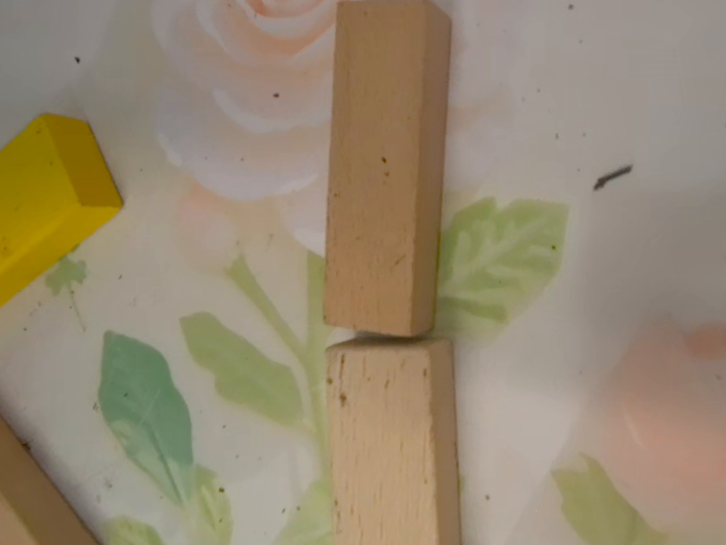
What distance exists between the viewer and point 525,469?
0.485 feet

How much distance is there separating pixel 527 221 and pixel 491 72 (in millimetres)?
36

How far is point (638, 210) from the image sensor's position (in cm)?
12.9

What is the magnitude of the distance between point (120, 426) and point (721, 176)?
0.187 metres

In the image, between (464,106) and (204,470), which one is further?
(204,470)

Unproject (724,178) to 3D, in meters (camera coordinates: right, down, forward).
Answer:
(0.081, -0.019, 0.119)

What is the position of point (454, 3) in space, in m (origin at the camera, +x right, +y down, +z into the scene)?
(0.023, -0.063, 0.148)

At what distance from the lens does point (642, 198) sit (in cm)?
12.8

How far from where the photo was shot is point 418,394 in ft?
0.499

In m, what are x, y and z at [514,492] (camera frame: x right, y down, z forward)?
(0.039, 0.052, 0.150)

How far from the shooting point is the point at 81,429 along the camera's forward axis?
220mm

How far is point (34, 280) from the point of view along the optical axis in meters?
0.225

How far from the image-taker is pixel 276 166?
177 mm

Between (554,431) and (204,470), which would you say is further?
(204,470)

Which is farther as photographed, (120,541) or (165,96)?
(120,541)

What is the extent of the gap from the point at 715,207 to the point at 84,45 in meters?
0.189

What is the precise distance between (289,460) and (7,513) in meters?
0.096

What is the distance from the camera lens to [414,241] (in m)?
0.148

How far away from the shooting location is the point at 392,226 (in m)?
0.150

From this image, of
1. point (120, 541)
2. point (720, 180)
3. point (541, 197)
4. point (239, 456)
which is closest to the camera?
point (720, 180)

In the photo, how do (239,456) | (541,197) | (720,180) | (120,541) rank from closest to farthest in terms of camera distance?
(720,180), (541,197), (239,456), (120,541)

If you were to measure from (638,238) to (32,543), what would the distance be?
7.86 inches

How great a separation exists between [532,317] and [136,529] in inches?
5.56
